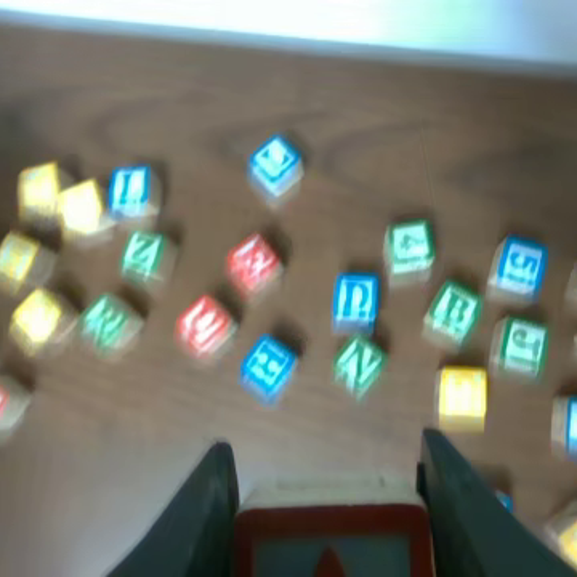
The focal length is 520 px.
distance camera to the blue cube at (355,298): 37.0 centimeters.
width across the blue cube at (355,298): 3.2 centimeters.
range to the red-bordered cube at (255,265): 38.1 centimeters.
